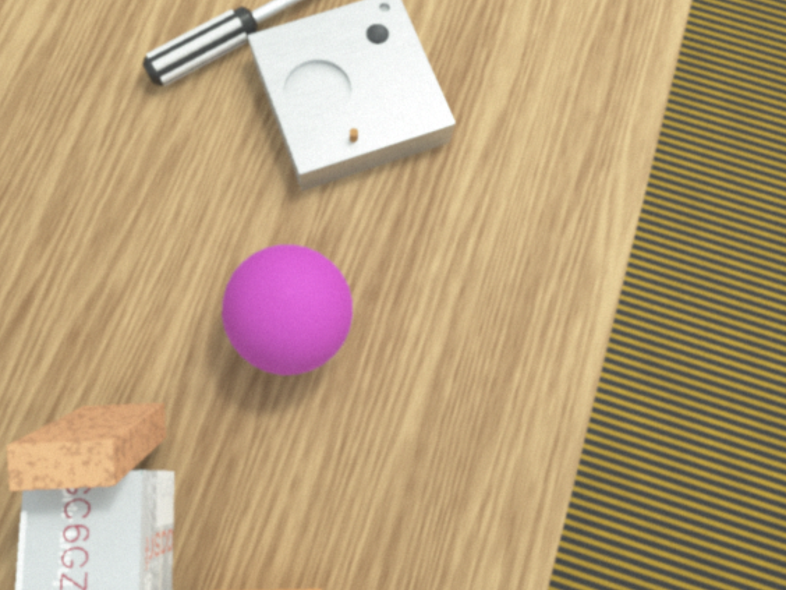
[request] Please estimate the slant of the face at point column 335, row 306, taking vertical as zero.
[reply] 40 deg.
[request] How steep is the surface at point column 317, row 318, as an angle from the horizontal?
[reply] 36 deg.
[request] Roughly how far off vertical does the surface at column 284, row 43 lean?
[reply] 90 deg.
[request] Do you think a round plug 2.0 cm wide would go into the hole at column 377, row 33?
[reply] No.
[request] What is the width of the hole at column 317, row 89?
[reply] 3.9 cm.
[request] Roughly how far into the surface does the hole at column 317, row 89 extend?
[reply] 0.4 cm.
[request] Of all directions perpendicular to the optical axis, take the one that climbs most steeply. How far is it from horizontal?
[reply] 15 deg.
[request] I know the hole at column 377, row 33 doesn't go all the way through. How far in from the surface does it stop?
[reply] 1.8 cm.
